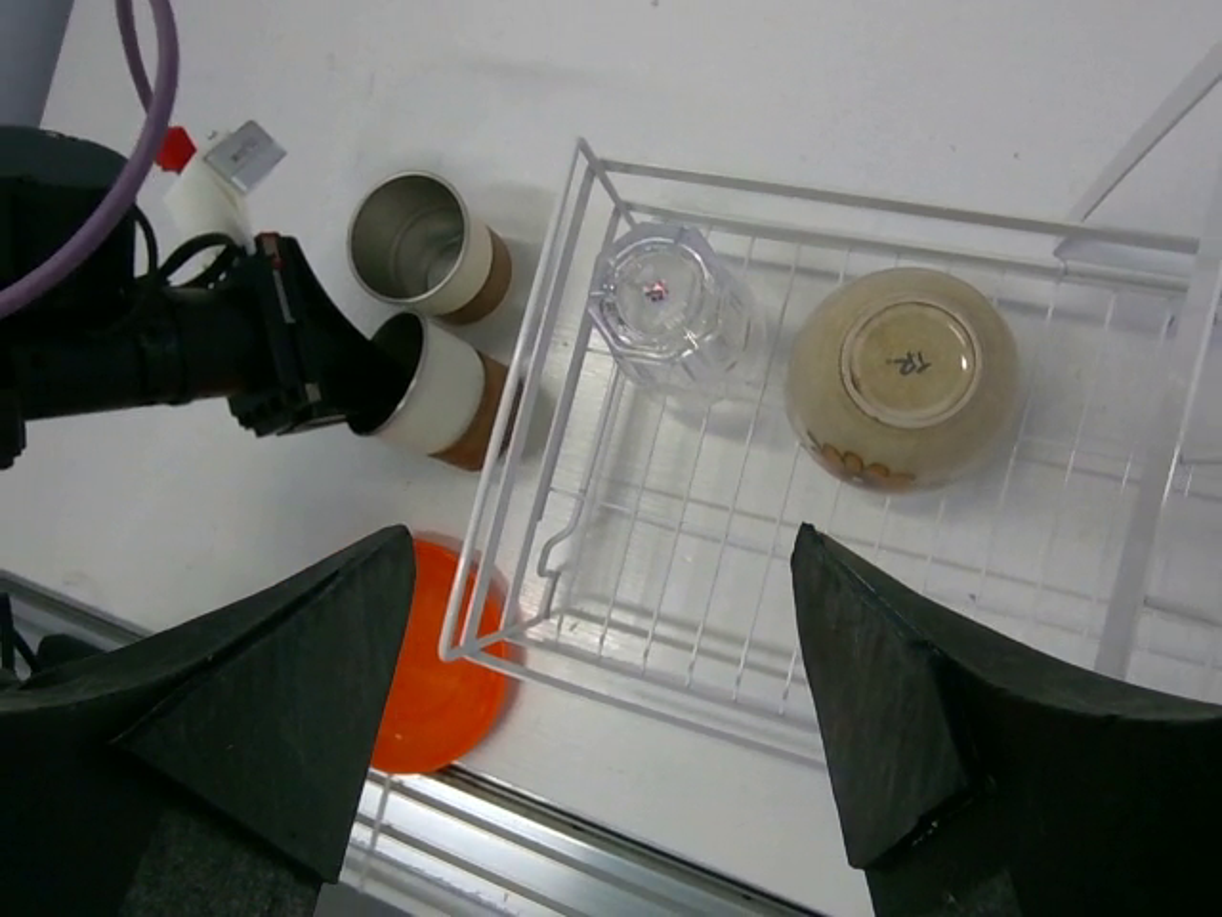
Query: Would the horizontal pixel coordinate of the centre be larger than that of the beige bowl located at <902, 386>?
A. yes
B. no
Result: B
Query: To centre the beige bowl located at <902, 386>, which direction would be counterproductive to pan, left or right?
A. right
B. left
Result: B
